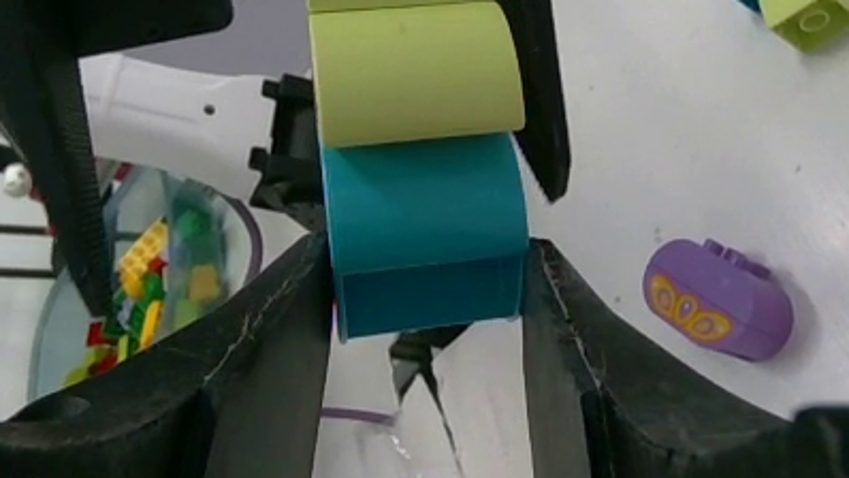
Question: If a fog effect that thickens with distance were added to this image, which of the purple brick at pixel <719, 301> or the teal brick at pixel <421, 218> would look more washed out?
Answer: the purple brick

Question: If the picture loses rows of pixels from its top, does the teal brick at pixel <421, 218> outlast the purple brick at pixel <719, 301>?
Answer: no

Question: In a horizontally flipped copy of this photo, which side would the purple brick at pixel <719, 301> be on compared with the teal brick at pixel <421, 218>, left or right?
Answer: left

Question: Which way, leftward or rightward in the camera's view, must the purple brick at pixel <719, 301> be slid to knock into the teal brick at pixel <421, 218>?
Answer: leftward

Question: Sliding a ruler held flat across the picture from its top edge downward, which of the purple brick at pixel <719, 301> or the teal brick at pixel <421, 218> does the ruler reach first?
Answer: the teal brick

